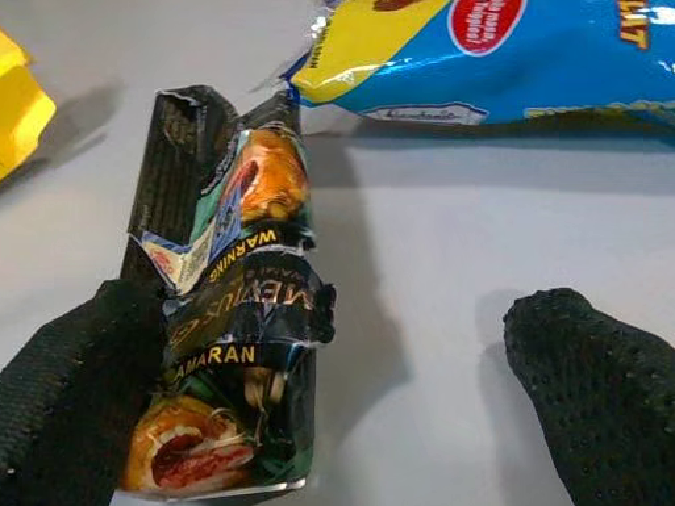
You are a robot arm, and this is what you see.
The front-to-back separation from the point at x=588, y=444 back to the point at x=449, y=29 is 6.6 cm.
Measured in 3D, the distance from the point at x=449, y=29 to the point at x=478, y=1 is 1.2 cm.
In camera coordinates, the point at x=108, y=295 has a depth of 8.6 cm.
The camera is separated from the point at x=84, y=308 by 8.1 cm.
